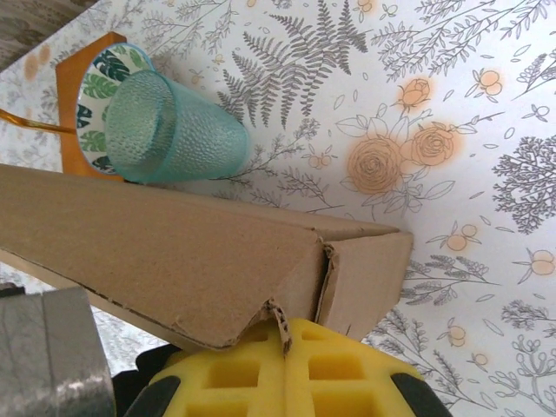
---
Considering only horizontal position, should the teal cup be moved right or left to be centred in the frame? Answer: Right
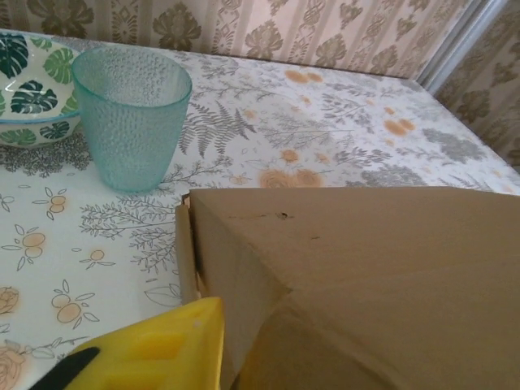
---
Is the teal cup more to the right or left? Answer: Left
